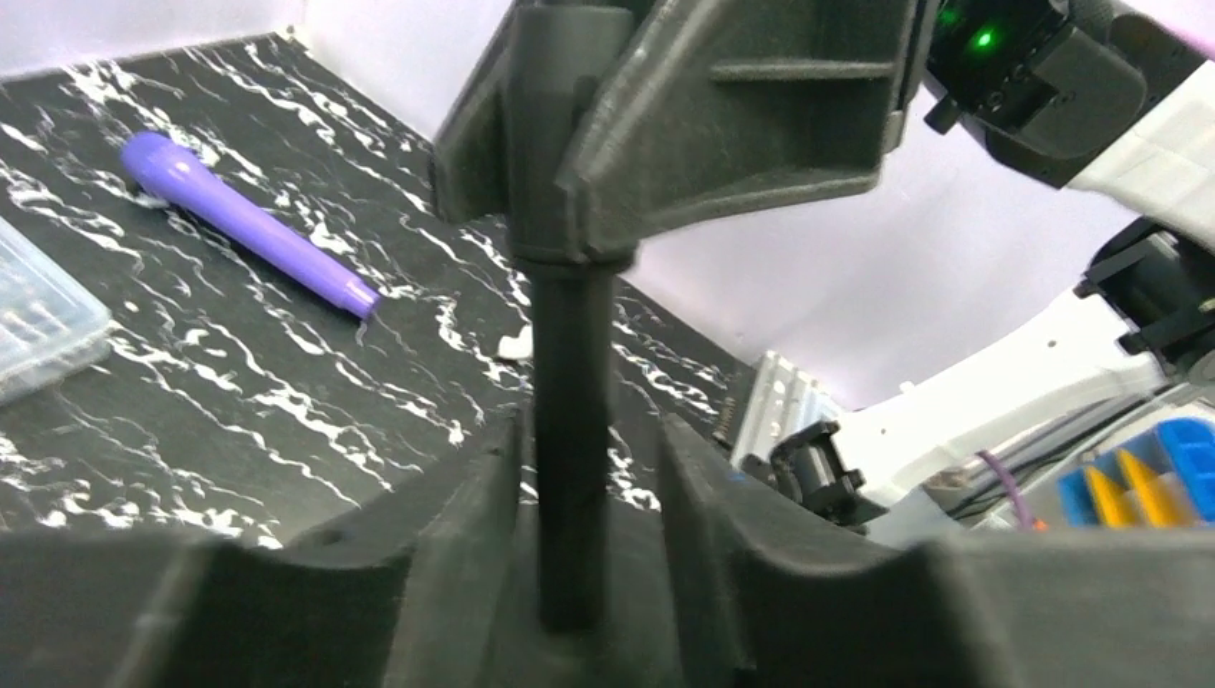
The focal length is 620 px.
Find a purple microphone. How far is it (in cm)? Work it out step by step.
Pixel: (242, 221)
Edges: (125, 145), (379, 299)
Size in pixels = sqrt((379 - 125)^2 + (299 - 145)^2) = 297 px
Real size ≈ 23.3 cm
Distance = focal length * real size / size in pixels = 620 * 23.3 / 297 = 48.6 cm
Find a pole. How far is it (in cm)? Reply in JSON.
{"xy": [573, 430], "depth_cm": 12.4}
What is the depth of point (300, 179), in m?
0.62
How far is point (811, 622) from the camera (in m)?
0.05
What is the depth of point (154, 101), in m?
0.59
